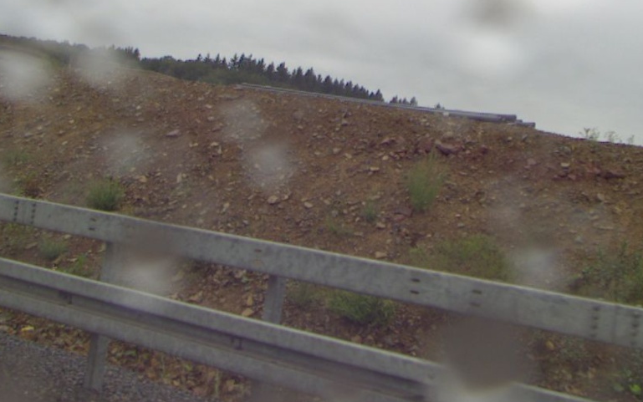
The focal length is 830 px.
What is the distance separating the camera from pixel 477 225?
1156cm

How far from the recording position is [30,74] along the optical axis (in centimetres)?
1904

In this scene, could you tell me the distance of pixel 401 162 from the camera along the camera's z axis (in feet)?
43.2

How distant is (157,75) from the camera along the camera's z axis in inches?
782

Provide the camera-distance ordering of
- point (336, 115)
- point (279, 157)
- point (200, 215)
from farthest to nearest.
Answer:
point (336, 115) > point (279, 157) > point (200, 215)

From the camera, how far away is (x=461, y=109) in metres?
14.7

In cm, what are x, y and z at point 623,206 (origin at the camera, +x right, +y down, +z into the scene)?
(412, 7, 1133)

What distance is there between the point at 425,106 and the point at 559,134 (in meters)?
2.84

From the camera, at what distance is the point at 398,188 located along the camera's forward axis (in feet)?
41.5

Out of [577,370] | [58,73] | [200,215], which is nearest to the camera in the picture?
[577,370]

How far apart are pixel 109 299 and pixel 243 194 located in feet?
9.06

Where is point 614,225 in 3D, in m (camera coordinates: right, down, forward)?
(3.91, 0.30, 11.07)

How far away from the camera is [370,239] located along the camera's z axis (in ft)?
37.8

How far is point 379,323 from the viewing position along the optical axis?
994cm

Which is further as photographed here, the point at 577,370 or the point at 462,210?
the point at 462,210

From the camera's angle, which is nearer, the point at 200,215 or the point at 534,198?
the point at 534,198

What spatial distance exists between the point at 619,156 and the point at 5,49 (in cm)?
1674

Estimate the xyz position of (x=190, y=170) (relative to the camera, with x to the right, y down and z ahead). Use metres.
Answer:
(-2.22, -0.51, 13.90)

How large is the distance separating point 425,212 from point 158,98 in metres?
7.25

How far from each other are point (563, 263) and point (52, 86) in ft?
40.9

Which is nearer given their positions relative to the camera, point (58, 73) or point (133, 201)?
point (133, 201)

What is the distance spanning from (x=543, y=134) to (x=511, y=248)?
2741 mm

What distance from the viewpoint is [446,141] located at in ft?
43.8
